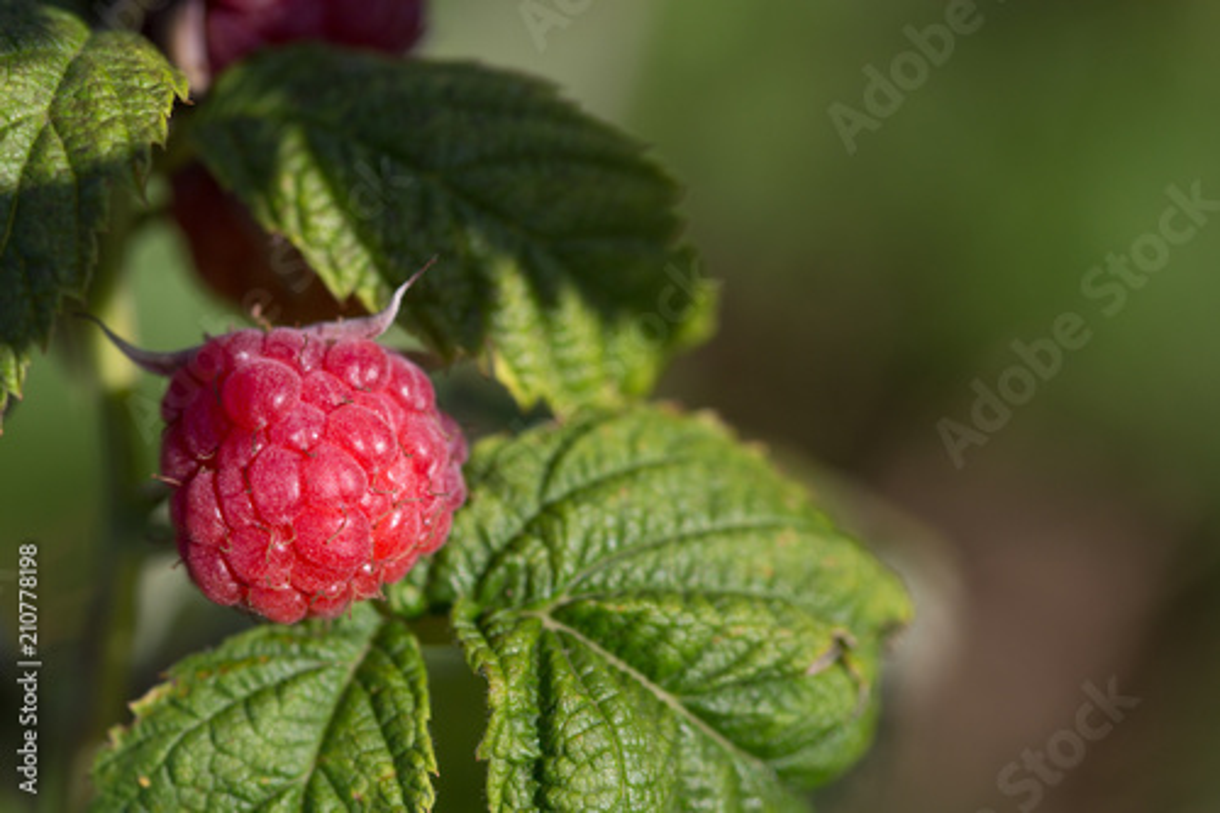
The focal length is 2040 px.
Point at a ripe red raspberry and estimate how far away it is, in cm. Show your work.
Location: (306, 465)
Edge pixels: (120, 345), (445, 538)
Size in pixels = √((445 − 120)² + (538 − 345)²) = 378 px
Real size ≈ 2.3 cm
Distance from the camera = focal length × real size ÷ size in pixels = 2040 × 2.3 ÷ 378 = 12.4 cm
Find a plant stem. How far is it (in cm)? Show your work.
Location: (118, 504)
Edge pixels: (79, 806), (118, 201)
Size in pixels = √((118 − 79)² + (806 − 201)²) = 606 px
Real size ≈ 4.4 cm
Distance from the camera = focal length × real size ÷ size in pixels = 2040 × 4.4 ÷ 606 = 14.8 cm
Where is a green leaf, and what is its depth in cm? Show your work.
Location: (472, 208)
Edge pixels: (218, 86), (706, 330)
Size in pixels = √((706 − 218)² + (330 − 86)²) = 546 px
Real size ≈ 3.8 cm
Distance from the camera = focal length × real size ÷ size in pixels = 2040 × 3.8 ÷ 546 = 14.2 cm
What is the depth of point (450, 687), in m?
0.18
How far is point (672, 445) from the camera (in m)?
0.15
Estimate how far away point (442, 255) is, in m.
0.14
